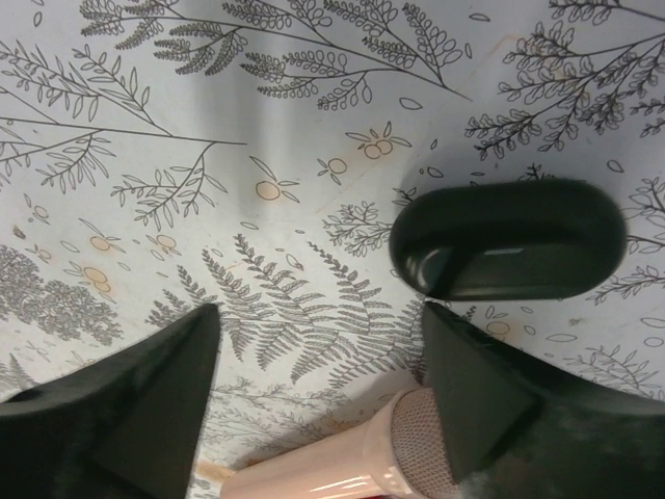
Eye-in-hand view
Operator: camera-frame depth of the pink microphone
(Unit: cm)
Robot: about 19.7 cm
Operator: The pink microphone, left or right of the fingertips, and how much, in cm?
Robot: right: 2.5 cm
